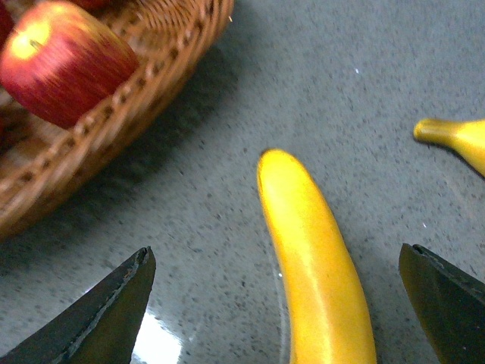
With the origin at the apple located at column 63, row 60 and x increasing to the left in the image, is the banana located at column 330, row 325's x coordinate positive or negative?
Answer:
Negative
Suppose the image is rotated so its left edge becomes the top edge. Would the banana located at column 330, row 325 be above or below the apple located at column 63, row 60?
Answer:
Below
